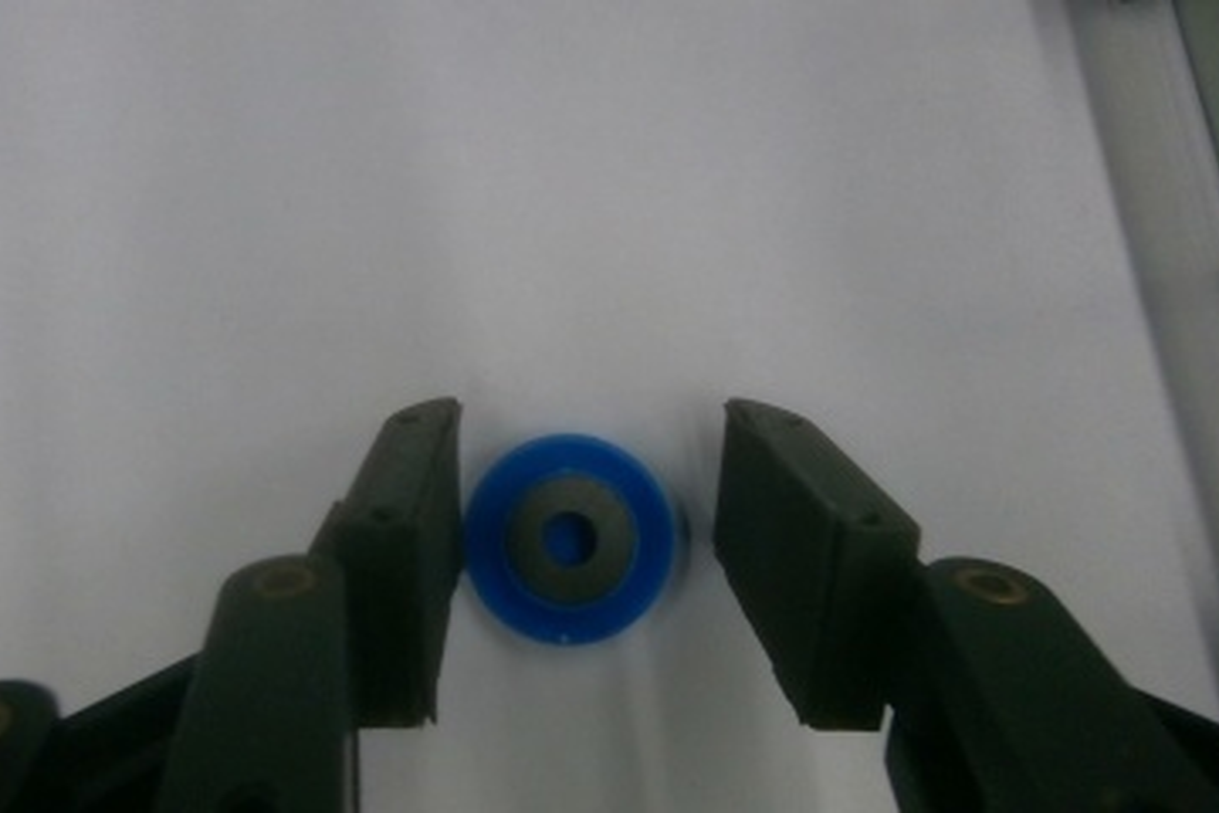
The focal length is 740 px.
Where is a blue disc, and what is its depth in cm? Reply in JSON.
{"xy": [567, 516], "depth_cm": 10.5}
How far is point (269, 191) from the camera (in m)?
0.116
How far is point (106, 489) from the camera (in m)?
0.112
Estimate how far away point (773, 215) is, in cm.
11.3
